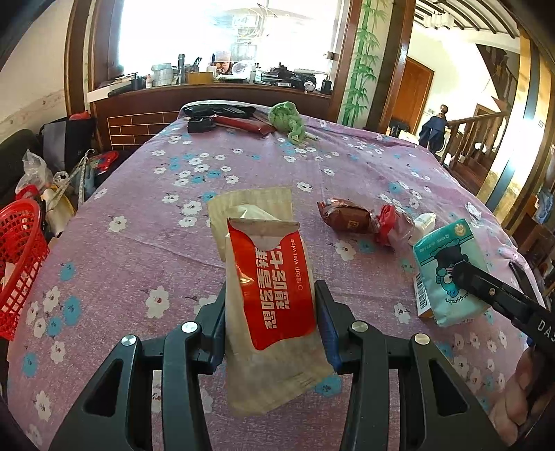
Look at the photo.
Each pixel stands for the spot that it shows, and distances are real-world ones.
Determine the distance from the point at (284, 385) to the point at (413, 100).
Around 543.4 cm.
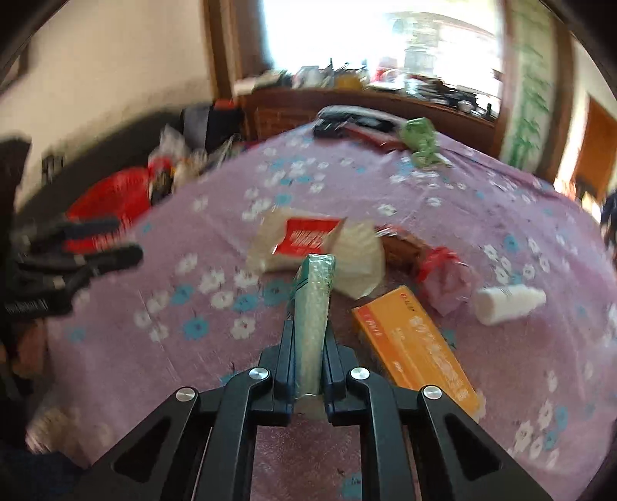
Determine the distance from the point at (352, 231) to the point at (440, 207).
Around 18.5 cm.
